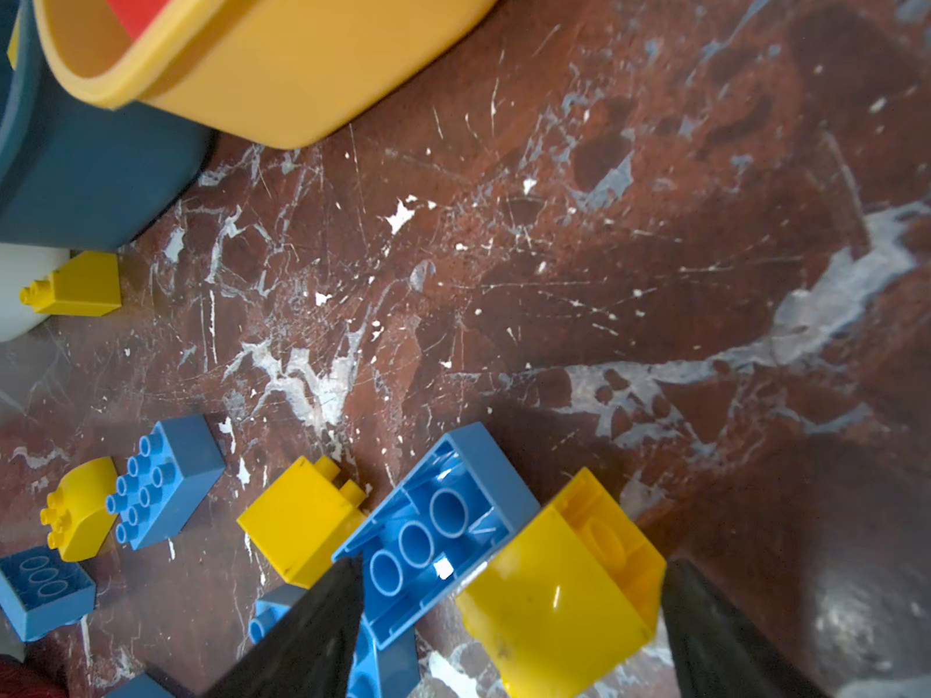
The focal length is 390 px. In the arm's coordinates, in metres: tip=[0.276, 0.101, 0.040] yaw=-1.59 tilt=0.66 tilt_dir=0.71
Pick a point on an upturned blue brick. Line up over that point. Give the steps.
Upturned blue brick: at (427, 531)
Spot straight below the gripper: (501, 576)
Offset right in the image ≈ -0.029 m
Offset up in the image ≈ 0.001 m
Image right, in the arm's axes = (cos(yaw), sin(yaw)) = (cos(-1.59), sin(-1.59)) = (-0.019, -1.000)
Image up, in the arm's axes = (-sin(yaw), cos(yaw)) = (1.000, -0.019)
Move = offset right * image right + offset up * image up = -0.029 * (-0.019, -1.000) + 0.001 * (1.000, -0.019) = (0.002, 0.029) m
Target = tip + move = (0.276, 0.101) + (0.002, 0.029) = (0.278, 0.130) m
Distance to move = sqrt(0.002^2 + 0.029^2) = 0.029 m
Lined up before the move (within 0.02 m)? 0.029 >= 0.02, so no
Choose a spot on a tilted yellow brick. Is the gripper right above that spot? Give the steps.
Tilted yellow brick: at (561, 598)
Spot straight below the gripper: (501, 576)
Offset right in the image ≈ 0.015 m
Offset up in the image ≈ 0.000 m
Image right, in the arm's axes = (cos(yaw), sin(yaw)) = (cos(-1.59), sin(-1.59)) = (-0.019, -1.000)
Image up, in the arm's axes = (-sin(yaw), cos(yaw)) = (1.000, -0.019)
Move = offset right * image right + offset up * image up = 0.015 * (-0.019, -1.000) + 0.000 * (1.000, -0.019) = (0.000, -0.015) m
Target = tip + move = (0.276, 0.101) + (0.000, -0.015) = (0.276, 0.086) m
Distance to move = sqrt(0.000^2 + (-0.015)^2) = 0.015 m
Lined up (within 0.02 m)? 0.015 < 0.02, so yes
